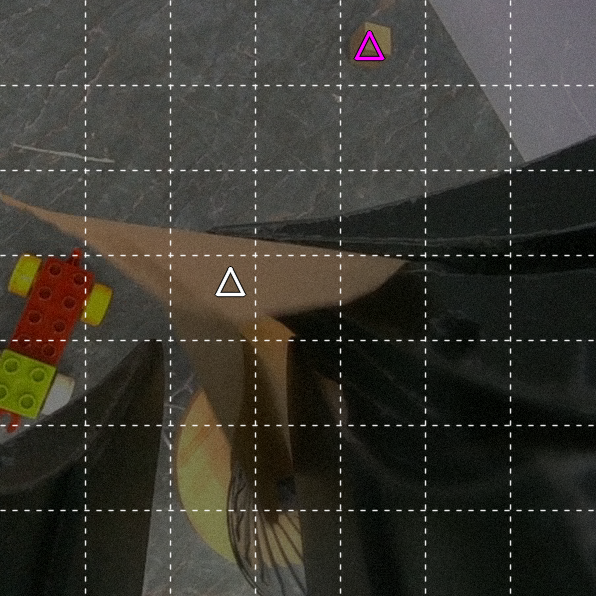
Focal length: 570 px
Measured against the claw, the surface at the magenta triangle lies right.
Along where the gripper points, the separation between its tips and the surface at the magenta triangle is 37cm.
